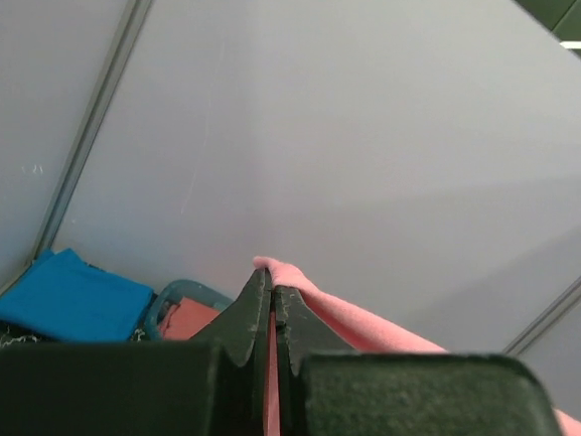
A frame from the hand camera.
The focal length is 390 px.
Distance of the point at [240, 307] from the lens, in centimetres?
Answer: Roughly 10.4 cm from the viewpoint.
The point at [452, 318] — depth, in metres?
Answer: Around 1.042 m.
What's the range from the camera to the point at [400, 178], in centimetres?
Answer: 87.1 cm from the camera.
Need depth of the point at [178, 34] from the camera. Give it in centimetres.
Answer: 72.6 cm, roughly.
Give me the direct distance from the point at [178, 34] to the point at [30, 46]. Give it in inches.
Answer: I get 12.5 in.
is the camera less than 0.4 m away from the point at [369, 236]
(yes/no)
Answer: No
